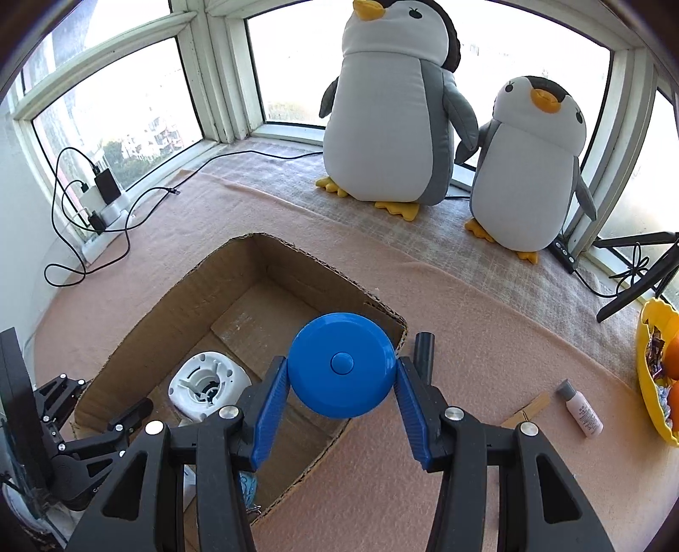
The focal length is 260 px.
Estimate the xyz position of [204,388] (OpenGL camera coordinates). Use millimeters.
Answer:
(-100, -68, -166)

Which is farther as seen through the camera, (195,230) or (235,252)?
(195,230)

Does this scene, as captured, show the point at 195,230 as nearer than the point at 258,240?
No

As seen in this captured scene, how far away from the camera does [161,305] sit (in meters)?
0.182

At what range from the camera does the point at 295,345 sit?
4.47 inches

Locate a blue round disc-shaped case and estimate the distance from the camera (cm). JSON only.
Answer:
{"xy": [341, 364], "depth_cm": 10.8}

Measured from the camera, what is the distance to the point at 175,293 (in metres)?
0.190

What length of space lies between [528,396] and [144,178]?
74.4 centimetres

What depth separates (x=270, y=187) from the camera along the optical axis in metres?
0.374

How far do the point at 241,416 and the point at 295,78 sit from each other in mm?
570

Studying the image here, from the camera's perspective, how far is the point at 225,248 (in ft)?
0.699

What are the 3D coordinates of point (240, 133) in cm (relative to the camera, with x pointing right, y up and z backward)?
(-23.7, 38.3, -50.4)

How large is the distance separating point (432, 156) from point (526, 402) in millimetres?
270

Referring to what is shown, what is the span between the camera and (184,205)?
1.228 feet

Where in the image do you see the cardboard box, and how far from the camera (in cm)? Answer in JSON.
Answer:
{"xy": [140, 339], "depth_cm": 17.4}

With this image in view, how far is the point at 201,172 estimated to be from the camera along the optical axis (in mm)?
443

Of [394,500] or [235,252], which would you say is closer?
[394,500]

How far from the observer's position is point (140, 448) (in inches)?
2.02

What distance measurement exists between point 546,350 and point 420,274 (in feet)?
0.517
